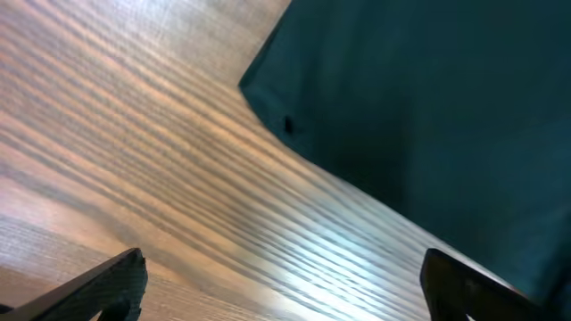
Question: gap between jaw tips and the black fabric seen at (411, 90)? Tell me briefly.
Answer: Estimated at 140mm.

